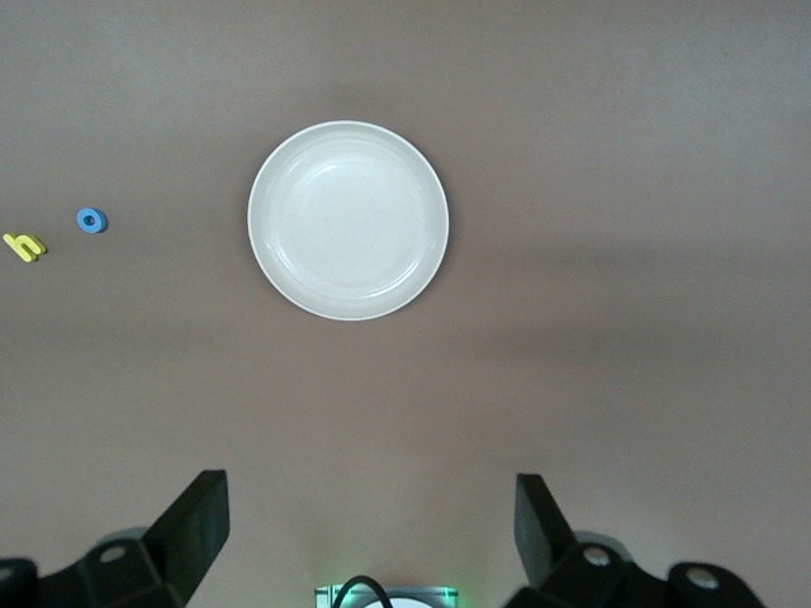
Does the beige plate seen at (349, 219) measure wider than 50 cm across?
No

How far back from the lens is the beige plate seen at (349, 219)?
19.9 in

